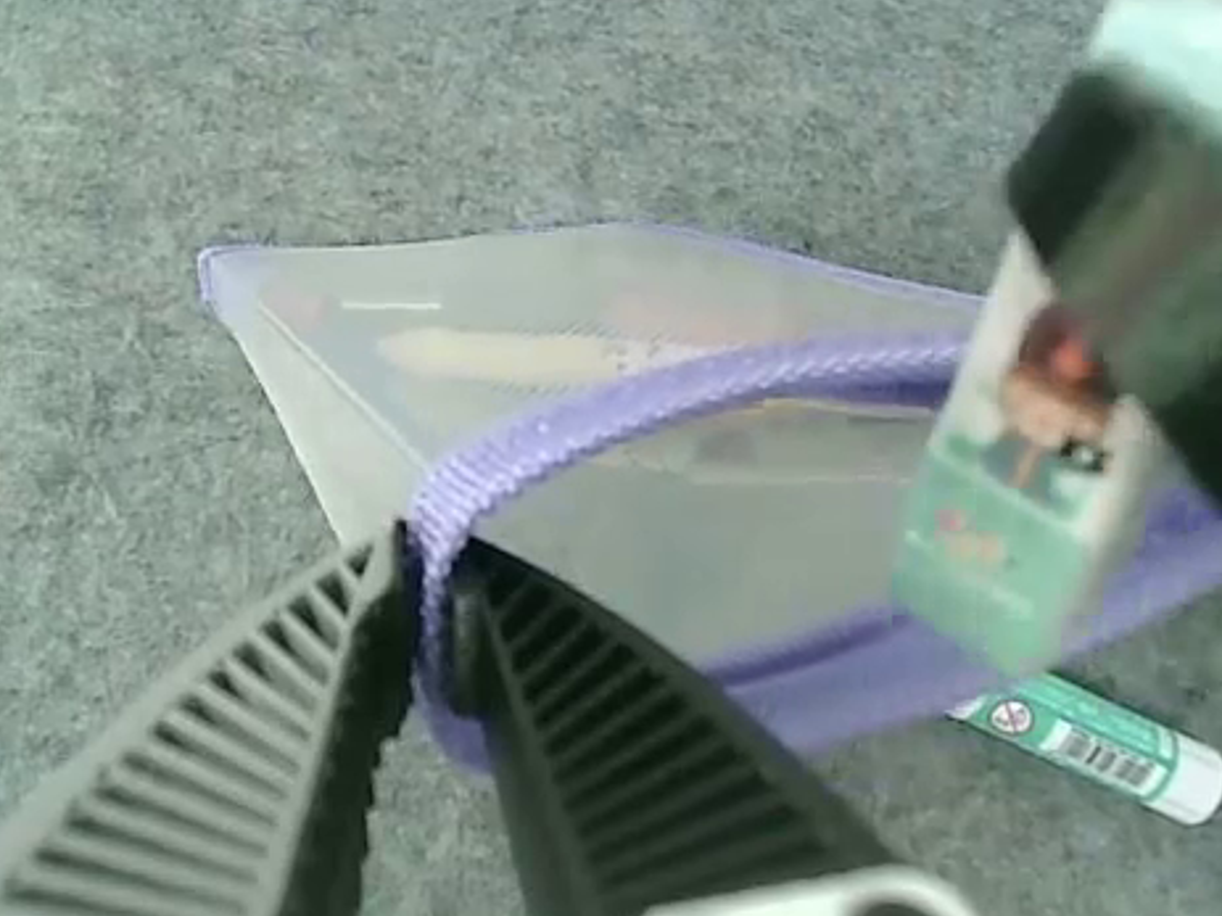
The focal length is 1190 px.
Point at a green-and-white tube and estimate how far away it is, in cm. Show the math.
Location: (1093, 743)
Opposite edges: (1077, 773), (1110, 702)
Apparent size = √((1110 - 1077)² + (773 - 702)²) = 78 px
True size ≈ 1.9 cm
Distance = focal length × true size / apparent size = 1190 × 1.9 / 78 = 29.0 cm
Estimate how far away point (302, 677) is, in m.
0.10
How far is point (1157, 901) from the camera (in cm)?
28.8
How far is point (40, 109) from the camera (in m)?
0.33
